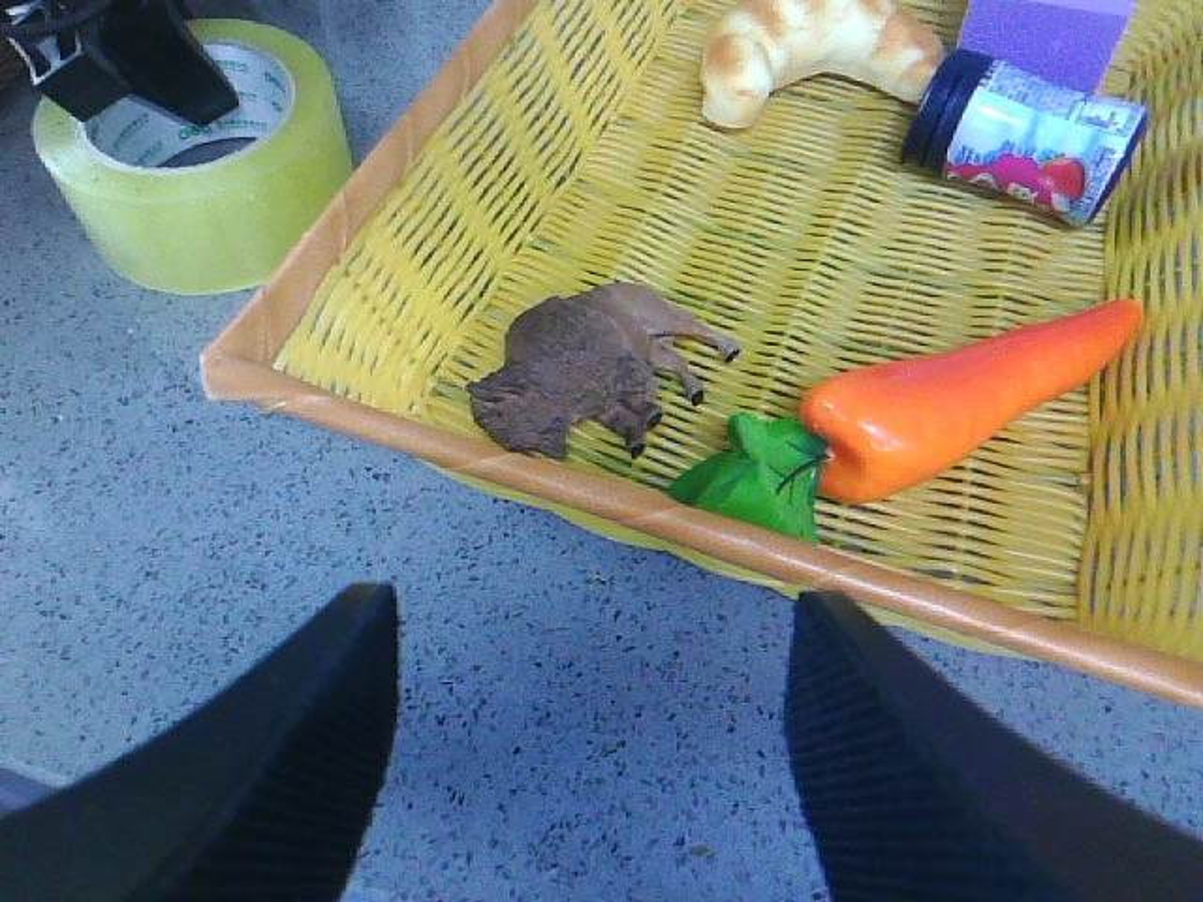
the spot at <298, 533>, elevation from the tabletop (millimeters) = 0
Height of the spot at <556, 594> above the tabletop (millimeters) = 0
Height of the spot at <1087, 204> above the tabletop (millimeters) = 28
